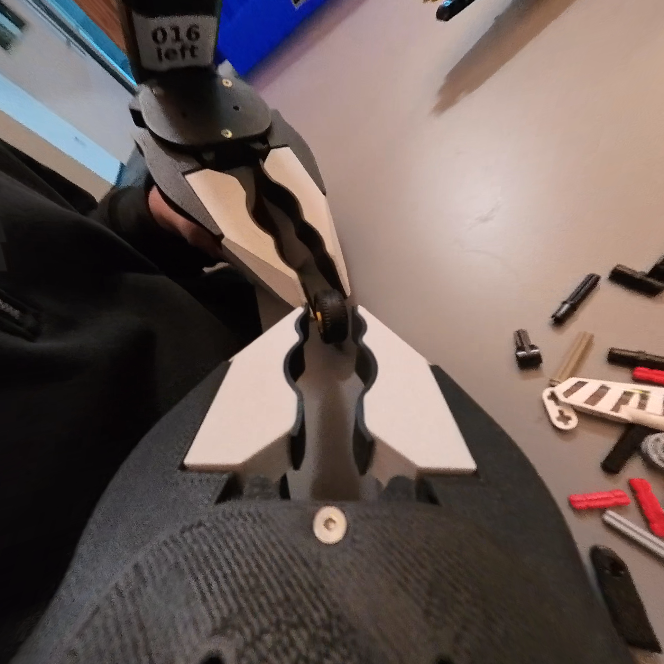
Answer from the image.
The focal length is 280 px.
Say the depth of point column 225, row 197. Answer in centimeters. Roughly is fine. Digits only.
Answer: 15
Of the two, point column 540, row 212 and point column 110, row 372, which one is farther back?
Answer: point column 110, row 372
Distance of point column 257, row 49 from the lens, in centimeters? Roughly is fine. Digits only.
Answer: 39
